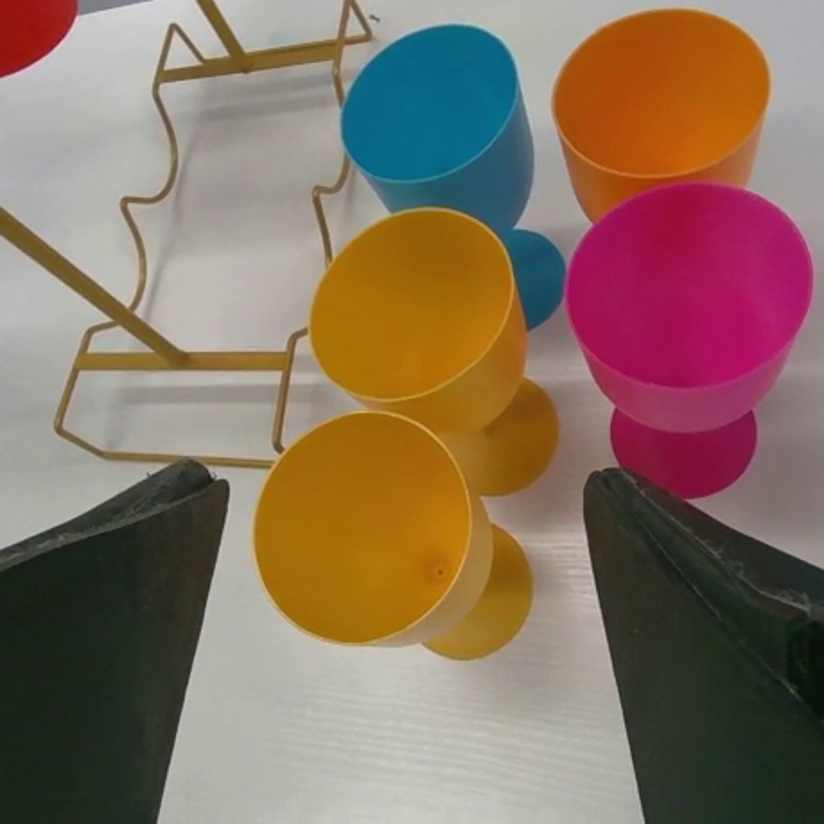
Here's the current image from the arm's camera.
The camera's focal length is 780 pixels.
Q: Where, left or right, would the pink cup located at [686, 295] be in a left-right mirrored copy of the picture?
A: left
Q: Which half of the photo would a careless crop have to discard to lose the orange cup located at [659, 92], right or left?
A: right
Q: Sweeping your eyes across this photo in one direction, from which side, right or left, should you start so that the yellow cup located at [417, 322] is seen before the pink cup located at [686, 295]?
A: left
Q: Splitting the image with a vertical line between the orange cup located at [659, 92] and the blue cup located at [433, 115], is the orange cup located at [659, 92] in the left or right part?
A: right
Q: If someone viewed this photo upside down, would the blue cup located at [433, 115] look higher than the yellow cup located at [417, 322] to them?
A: no
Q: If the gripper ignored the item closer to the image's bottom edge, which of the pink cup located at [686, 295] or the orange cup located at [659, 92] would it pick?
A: the orange cup
